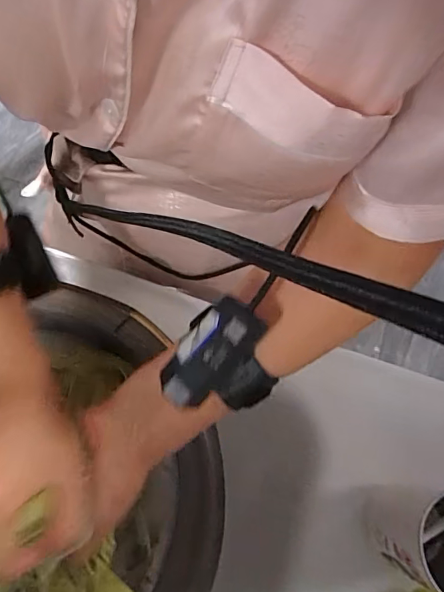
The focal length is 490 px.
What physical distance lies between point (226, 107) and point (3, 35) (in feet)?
0.388

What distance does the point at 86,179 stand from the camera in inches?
16.74

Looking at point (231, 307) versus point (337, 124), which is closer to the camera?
point (337, 124)

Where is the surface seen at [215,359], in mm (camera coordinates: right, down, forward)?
(-5, 35, 295)

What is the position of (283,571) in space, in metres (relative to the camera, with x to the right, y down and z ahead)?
(0.052, 0.245, 0.482)

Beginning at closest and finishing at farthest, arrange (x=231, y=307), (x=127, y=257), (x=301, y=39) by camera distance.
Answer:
(x=301, y=39) < (x=231, y=307) < (x=127, y=257)

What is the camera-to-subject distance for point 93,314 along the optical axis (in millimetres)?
443

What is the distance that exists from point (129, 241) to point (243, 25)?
0.330m

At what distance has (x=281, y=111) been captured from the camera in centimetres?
20.4

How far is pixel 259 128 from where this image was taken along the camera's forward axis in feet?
0.712

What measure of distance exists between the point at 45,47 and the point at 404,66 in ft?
0.560

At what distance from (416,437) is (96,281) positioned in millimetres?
360

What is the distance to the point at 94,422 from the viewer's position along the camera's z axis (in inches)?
14.32

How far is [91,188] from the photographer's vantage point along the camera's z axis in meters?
0.438

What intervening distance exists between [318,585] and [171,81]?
44.8 cm

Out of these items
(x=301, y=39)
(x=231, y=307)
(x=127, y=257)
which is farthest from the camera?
(x=127, y=257)

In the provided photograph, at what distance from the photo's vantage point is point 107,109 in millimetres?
279

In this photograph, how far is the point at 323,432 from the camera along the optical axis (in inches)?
20.09

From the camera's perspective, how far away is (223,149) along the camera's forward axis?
9.56 inches

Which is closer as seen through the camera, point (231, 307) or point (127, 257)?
point (231, 307)

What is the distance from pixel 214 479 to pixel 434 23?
0.375 metres

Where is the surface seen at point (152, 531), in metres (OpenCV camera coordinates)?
(-0.071, 0.224, 0.500)
